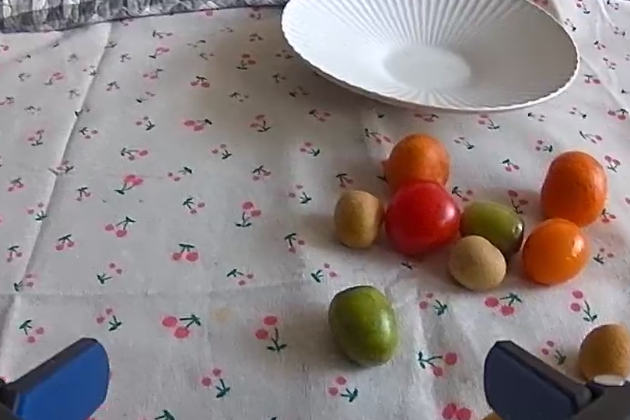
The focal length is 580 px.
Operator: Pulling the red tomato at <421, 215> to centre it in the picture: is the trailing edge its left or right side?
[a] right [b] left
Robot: [a]
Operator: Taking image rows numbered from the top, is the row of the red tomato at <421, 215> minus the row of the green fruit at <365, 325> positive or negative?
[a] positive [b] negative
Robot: [b]
